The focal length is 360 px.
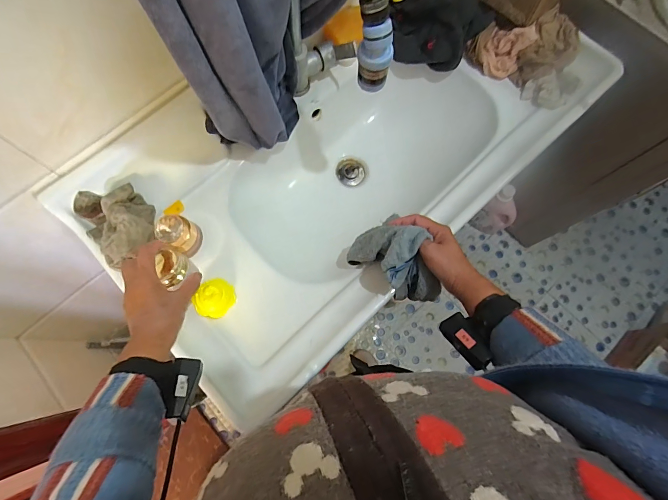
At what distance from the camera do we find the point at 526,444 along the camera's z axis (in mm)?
186

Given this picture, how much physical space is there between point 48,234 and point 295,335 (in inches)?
17.91

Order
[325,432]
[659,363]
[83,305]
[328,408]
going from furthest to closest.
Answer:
[659,363], [83,305], [328,408], [325,432]

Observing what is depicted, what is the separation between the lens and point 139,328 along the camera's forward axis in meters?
0.440

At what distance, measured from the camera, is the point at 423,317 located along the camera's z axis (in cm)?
132.1

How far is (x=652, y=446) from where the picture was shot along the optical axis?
178 millimetres

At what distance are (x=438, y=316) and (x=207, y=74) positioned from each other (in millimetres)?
1129

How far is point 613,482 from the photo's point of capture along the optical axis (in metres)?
0.164

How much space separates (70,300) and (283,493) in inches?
32.91

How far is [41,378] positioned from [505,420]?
34.20 inches

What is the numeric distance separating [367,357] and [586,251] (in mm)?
944

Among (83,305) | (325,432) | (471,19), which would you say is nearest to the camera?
(325,432)

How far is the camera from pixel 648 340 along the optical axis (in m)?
1.224

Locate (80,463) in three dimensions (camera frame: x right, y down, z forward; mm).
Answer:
(-216, 181, 305)

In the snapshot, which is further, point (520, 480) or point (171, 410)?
point (171, 410)

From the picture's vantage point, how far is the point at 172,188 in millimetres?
617

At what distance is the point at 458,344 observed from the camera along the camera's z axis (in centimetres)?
45.3

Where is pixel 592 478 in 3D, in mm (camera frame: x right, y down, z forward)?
(119, 105, 165)

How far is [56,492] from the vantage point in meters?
0.285

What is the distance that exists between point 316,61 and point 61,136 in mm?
417

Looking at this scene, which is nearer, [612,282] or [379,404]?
[379,404]

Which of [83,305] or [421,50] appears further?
[83,305]

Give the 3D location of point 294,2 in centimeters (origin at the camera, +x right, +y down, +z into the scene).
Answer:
(-5.6, -35.6, 51.5)
